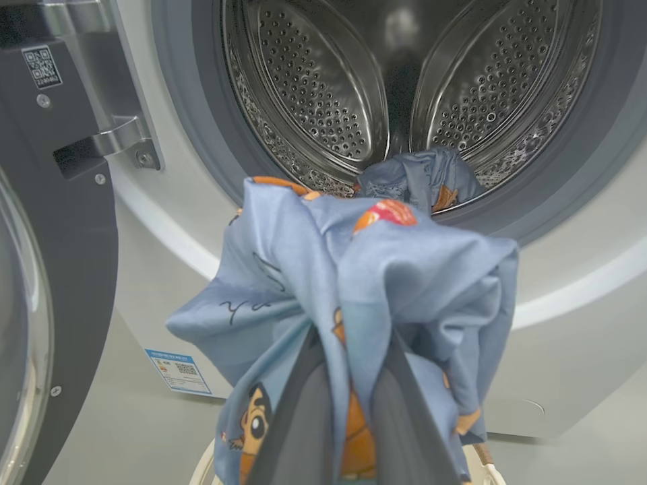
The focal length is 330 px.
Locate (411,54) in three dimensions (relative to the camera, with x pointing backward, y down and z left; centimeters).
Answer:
(-50.5, -28.6, -13.4)

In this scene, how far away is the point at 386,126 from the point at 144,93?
42.1cm

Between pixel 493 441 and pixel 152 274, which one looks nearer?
pixel 152 274

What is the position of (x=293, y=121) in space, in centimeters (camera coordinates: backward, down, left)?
(-61.8, -21.9, 5.3)

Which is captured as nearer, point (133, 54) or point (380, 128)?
point (133, 54)

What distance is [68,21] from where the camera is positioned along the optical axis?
0.651ft

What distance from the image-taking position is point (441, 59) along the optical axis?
50.4 cm

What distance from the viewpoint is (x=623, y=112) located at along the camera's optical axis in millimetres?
199

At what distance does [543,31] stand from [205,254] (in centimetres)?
55.8

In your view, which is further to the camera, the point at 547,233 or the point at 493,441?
the point at 493,441

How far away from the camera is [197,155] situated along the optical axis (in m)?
0.271

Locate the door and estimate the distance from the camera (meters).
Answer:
[75, 283], 0.224 meters

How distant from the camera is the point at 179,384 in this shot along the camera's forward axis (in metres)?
0.458

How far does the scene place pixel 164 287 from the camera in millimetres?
353

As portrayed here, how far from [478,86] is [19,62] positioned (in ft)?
1.833

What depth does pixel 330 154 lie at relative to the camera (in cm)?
63.8

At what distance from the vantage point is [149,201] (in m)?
0.305

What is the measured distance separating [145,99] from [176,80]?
32 mm
